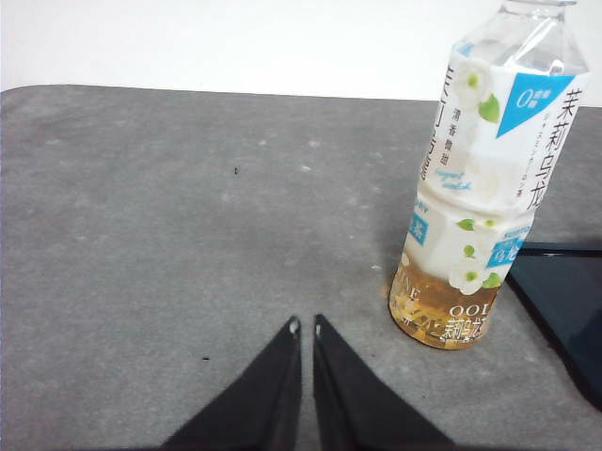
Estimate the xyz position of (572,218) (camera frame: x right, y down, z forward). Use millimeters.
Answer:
(261, -8, 424)

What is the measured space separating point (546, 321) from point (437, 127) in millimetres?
168

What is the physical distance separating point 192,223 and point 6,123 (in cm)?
33.4

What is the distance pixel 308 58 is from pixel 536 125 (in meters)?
0.56

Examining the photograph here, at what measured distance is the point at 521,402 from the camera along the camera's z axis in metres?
0.24

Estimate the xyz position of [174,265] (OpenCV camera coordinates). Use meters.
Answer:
(-0.101, 0.029, 0.322)

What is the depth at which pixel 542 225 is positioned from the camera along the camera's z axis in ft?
1.35

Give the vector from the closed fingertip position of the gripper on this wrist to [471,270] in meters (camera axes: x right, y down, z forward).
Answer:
(0.081, -0.008, 0.092)

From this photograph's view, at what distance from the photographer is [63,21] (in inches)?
24.23

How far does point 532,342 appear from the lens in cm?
28.3

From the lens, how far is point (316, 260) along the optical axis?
33.9 cm

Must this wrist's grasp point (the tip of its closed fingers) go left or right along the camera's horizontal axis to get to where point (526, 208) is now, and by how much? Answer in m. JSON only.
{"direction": "right", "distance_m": 0.096}

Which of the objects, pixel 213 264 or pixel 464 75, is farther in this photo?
pixel 213 264

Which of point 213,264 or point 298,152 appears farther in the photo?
point 298,152

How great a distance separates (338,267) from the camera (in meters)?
0.33

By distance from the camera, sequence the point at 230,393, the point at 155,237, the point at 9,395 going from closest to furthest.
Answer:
the point at 230,393 → the point at 9,395 → the point at 155,237

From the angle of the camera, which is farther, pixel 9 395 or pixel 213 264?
pixel 213 264

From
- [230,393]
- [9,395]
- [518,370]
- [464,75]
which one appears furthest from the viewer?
[518,370]

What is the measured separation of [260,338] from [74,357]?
0.350 feet

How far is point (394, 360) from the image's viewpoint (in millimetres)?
262

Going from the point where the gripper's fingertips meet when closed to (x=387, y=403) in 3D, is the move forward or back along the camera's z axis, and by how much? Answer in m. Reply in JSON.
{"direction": "back", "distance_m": 0.047}

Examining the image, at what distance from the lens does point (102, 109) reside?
1.922ft

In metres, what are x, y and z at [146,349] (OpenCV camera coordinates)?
(-0.097, 0.074, 0.256)

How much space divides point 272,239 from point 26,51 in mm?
545

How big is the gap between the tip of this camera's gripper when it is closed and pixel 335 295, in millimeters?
186

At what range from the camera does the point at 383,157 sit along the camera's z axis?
20.41 inches

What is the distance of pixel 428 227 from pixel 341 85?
52.3 centimetres
